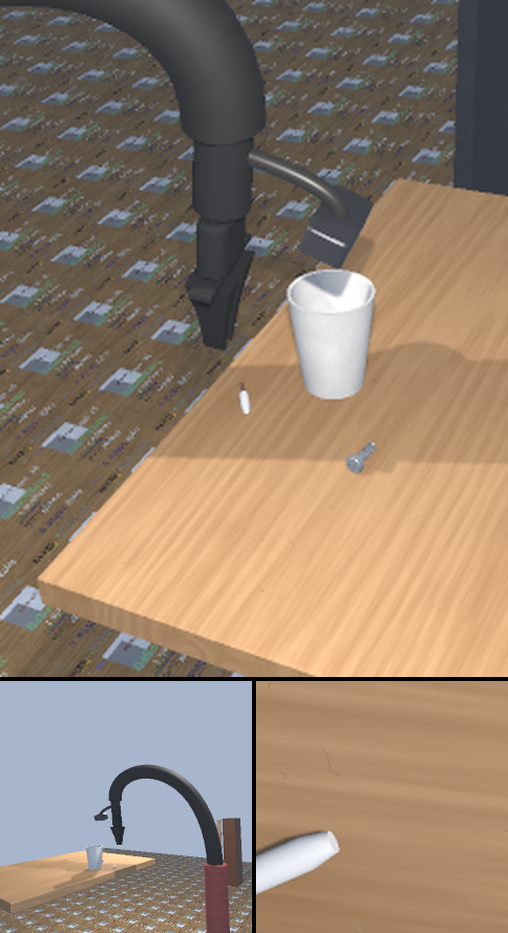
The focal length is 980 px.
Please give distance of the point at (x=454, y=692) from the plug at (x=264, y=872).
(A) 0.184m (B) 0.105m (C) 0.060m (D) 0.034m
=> (C) 0.060m
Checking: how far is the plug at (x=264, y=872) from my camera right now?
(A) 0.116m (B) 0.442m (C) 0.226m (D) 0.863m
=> (C) 0.226m
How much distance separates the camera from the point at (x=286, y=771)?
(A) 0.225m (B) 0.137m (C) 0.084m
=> (A) 0.225m
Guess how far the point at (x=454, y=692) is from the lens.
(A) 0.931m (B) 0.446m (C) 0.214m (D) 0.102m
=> (C) 0.214m
